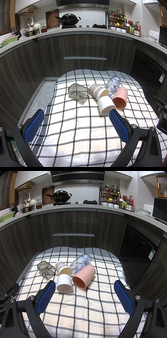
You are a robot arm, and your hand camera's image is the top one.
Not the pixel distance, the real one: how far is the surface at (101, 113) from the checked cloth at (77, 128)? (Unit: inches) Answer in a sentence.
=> The actual distance between the surface at (101, 113) and the checked cloth at (77, 128) is close to 4.4 inches.
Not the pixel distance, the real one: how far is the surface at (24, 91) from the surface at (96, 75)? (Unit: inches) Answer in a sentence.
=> The actual distance between the surface at (24, 91) and the surface at (96, 75) is close to 32.0 inches.
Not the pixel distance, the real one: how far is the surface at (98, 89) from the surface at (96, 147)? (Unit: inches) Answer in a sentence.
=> The actual distance between the surface at (98, 89) and the surface at (96, 147) is close to 9.7 inches.
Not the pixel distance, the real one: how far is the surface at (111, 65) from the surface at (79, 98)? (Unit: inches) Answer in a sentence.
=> The actual distance between the surface at (111, 65) and the surface at (79, 98) is close to 33.3 inches.
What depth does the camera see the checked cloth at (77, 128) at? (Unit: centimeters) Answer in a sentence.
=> In camera coordinates, the checked cloth at (77, 128) has a depth of 26.6 centimeters.
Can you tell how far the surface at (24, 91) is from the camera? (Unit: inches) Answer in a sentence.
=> In this image, the depth of the surface at (24, 91) is roughly 28.5 inches.
